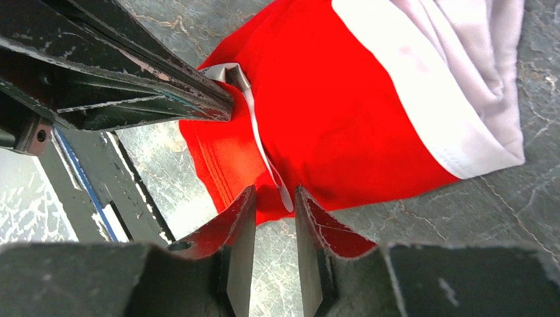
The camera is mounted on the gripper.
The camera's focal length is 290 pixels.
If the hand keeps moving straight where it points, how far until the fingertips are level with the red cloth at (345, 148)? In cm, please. Looks like 0.9 cm.
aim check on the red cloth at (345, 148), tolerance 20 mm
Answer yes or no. No
